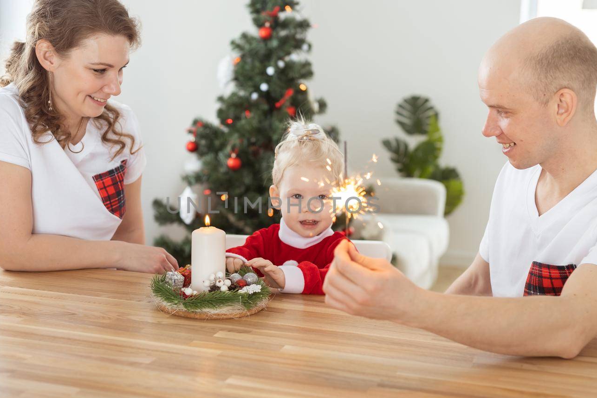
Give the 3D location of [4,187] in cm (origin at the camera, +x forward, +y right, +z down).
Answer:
(162, -69, -3)

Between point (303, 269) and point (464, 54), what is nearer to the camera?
point (303, 269)

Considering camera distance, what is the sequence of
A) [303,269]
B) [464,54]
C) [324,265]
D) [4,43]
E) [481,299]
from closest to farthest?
[481,299]
[303,269]
[324,265]
[4,43]
[464,54]

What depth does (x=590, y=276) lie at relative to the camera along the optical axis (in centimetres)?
121

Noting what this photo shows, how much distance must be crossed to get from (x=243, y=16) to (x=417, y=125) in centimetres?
154

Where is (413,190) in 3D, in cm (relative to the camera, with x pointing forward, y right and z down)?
(472, 77, -6)

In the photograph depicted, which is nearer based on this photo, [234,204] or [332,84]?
[234,204]

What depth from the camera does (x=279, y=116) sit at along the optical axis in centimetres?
353

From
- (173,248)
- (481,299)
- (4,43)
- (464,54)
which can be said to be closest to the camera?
(481,299)

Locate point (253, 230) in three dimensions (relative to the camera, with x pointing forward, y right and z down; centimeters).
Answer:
(358, -23, 16)

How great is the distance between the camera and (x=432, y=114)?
5.13 meters

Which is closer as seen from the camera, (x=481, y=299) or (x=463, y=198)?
(x=481, y=299)

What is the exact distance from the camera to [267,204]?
11.6 feet

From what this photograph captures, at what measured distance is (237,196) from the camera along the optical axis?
3610mm

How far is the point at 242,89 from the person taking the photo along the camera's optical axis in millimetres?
3624

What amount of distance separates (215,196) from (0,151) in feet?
6.71

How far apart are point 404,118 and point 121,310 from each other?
163 inches

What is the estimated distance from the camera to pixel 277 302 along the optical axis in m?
1.43

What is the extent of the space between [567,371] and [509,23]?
4422mm

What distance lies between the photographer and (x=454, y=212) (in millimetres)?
5314

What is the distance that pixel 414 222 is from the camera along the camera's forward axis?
14.6 ft

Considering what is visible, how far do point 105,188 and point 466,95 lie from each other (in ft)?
12.5

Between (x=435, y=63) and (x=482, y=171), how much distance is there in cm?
87
